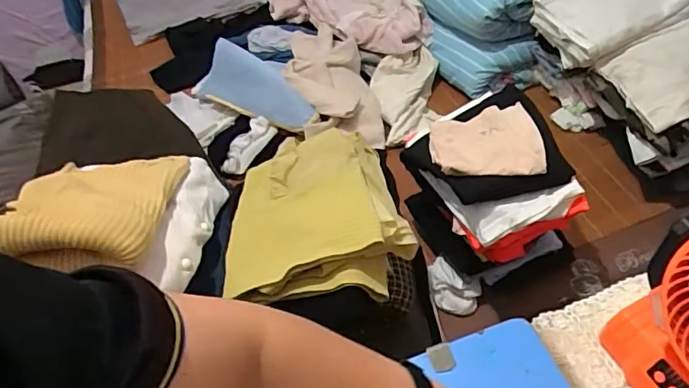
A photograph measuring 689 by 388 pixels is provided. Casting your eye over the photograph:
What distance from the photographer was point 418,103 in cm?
136.2

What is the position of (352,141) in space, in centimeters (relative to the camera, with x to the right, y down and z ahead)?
(1.3, -8.0, 76.8)

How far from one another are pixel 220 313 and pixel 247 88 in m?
1.164

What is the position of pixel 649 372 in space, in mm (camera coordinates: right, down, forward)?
(305, 177, 506)

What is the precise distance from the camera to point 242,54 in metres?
1.382

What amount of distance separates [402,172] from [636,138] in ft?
1.769

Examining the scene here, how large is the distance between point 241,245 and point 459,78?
0.915 metres

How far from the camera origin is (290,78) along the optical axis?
1.371 meters

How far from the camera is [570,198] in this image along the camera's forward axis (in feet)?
2.739

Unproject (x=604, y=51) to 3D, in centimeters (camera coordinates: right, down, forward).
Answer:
(54.7, -30.0, 102.2)

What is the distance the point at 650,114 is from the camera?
0.950 metres

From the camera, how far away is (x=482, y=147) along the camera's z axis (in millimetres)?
860

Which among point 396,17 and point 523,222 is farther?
point 396,17

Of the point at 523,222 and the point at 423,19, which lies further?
the point at 423,19

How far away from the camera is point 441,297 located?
38.83 inches

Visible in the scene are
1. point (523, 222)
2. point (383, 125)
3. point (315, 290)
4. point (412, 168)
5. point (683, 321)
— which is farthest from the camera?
point (383, 125)

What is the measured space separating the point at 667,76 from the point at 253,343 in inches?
38.38

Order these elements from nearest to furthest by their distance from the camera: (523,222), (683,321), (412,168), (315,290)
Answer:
(683,321) → (315,290) → (523,222) → (412,168)

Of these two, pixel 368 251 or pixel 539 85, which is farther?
pixel 539 85

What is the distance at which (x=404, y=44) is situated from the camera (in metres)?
1.446

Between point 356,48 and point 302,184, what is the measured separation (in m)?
0.776

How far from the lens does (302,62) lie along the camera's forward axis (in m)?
1.401

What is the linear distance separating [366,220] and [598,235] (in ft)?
2.166
